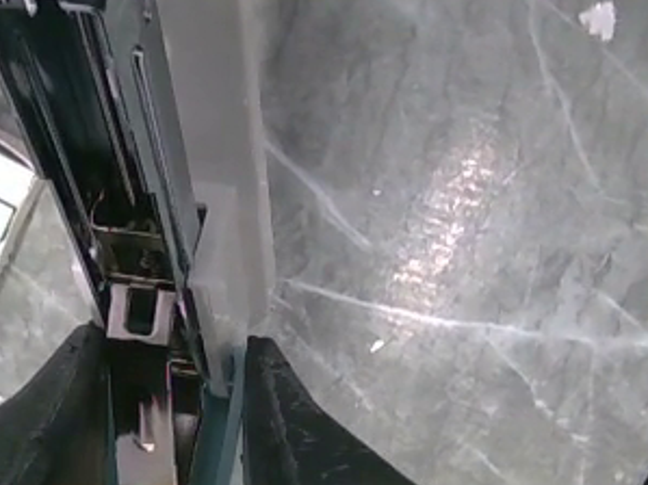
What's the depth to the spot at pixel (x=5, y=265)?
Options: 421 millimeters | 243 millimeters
243 millimeters
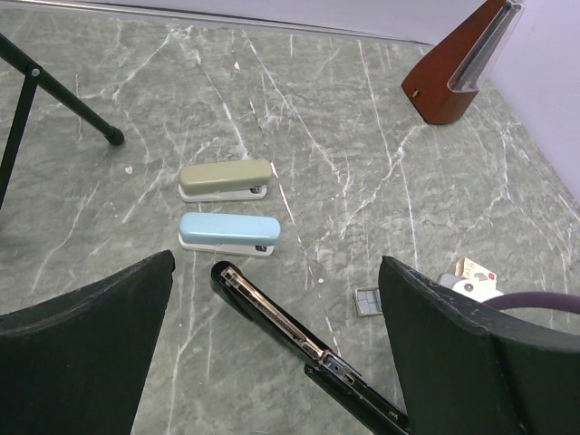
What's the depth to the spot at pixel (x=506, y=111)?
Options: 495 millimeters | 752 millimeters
752 millimeters
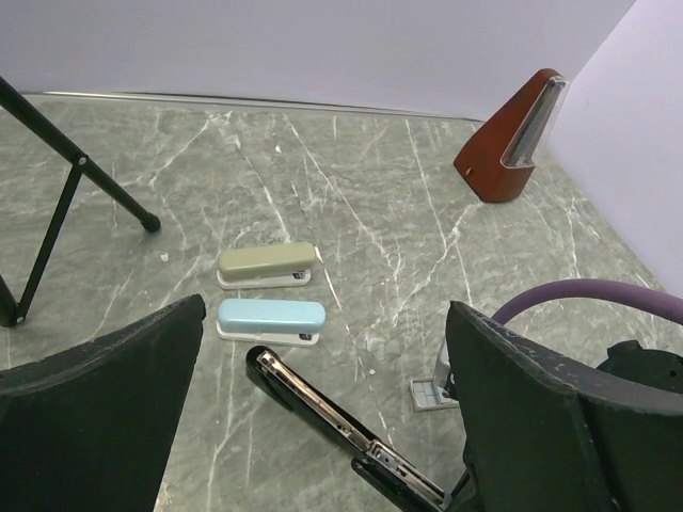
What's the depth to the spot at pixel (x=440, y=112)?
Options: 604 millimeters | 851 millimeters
851 millimeters
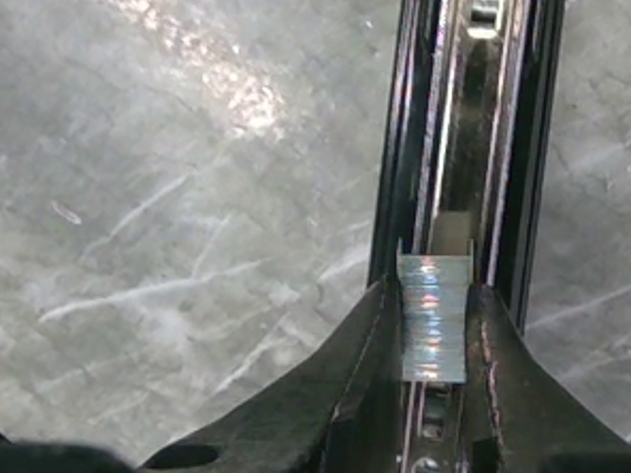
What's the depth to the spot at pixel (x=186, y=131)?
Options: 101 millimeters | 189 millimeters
189 millimeters
